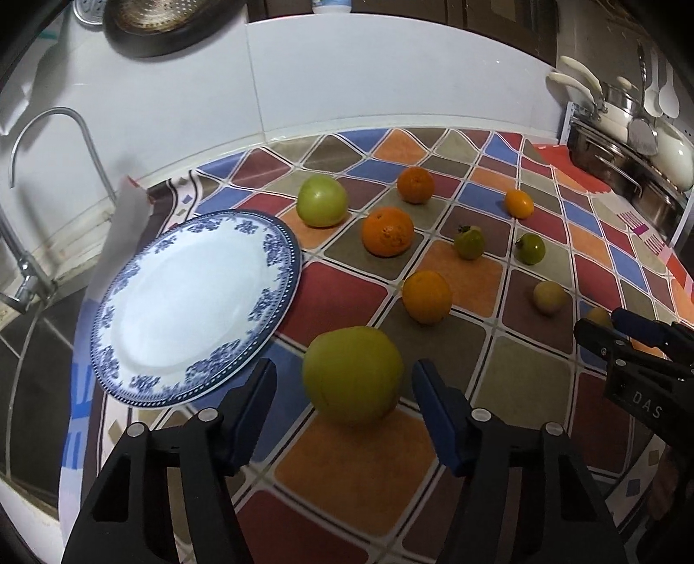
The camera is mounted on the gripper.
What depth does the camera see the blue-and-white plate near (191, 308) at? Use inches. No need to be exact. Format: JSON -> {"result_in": 8}
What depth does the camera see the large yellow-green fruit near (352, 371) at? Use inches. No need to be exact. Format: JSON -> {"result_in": 4}
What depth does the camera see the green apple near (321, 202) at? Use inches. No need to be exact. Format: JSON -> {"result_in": 9}
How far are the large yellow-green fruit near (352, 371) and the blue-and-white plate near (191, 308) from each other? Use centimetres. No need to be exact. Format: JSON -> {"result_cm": 15}
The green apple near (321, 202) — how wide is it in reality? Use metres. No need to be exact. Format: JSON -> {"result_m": 0.05}
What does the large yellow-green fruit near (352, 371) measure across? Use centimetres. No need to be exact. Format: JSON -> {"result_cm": 5}
